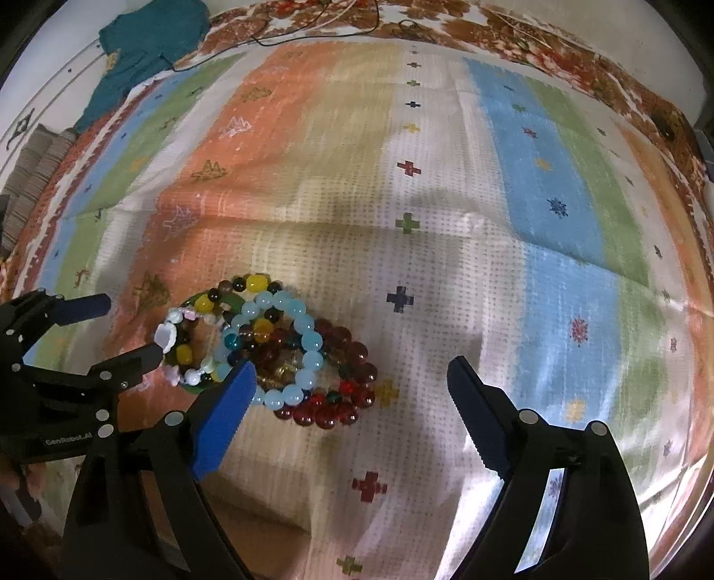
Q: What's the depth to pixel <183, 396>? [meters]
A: 0.152m.
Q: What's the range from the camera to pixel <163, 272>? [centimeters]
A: 18.2cm.
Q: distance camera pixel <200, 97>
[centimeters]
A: 28.0cm.
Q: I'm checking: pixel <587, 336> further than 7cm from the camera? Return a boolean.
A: True
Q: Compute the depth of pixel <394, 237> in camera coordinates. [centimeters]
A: 17.9cm.
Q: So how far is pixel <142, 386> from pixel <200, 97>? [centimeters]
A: 38.7cm.
